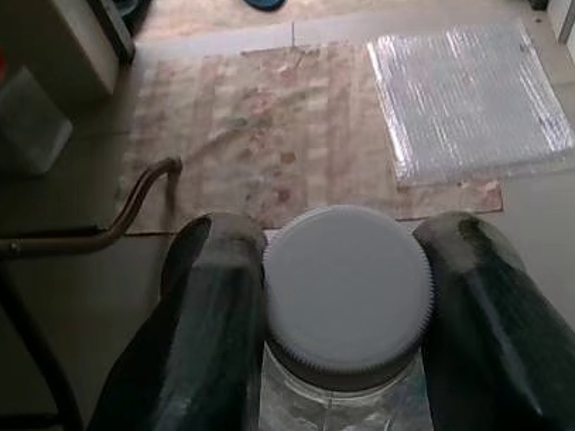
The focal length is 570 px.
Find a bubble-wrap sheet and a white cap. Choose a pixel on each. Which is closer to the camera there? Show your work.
Bubble-wrap sheet: pixel (471, 109), depth ≈ 96.9 cm
White cap: pixel (348, 279), depth ≈ 8.3 cm
Depths: 8.3 < 96.9
Answer: white cap
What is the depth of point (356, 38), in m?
1.08
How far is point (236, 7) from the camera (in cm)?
127.2
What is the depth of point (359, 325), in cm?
7.9
